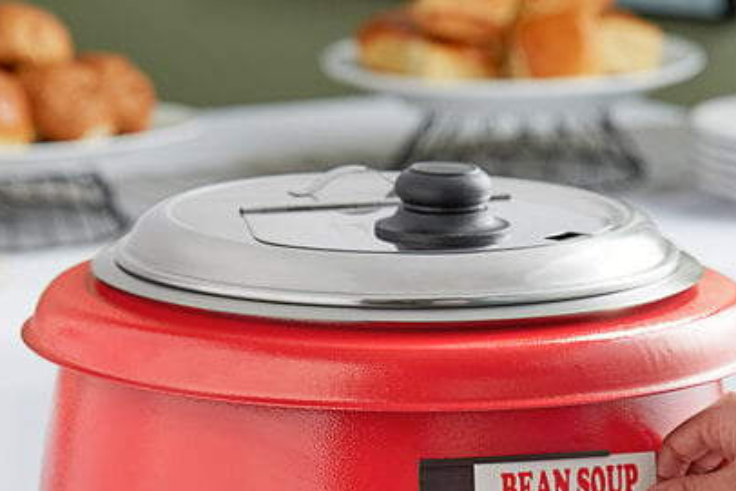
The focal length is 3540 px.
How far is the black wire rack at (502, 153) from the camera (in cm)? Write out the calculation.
Edges: (389, 162), (646, 164)
True size ≈ 32.3 cm
Size in pixels = sqrt((646 - 389)^2 + (164 - 162)^2) = 257 px
Depth = focal length * true size / size in pixels = 3540 * 32.3 / 257 = 444.9 cm
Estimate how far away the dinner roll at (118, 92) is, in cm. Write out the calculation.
Edges: (99, 51), (141, 132)
True size ≈ 9.7 cm
Size in pixels = sqrt((141 - 99)^2 + (132 - 51)^2) = 91 px
Depth = focal length * true size / size in pixels = 3540 * 9.7 / 91 = 377.3 cm
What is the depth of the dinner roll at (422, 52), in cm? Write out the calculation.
Edges: (354, 40), (497, 59)
True size ≈ 16.9 cm
Size in pixels = sqrt((497 - 354)^2 + (59 - 40)^2) = 144 px
Depth = focal length * true size / size in pixels = 3540 * 16.9 / 144 = 415.5 cm
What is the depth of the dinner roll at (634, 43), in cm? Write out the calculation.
Edges: (595, 43), (664, 43)
True size ≈ 8.0 cm
Size in pixels = 664 - 595 = 69 px
Depth = focal length * true size / size in pixels = 3540 * 8.0 / 69 = 410.4 cm
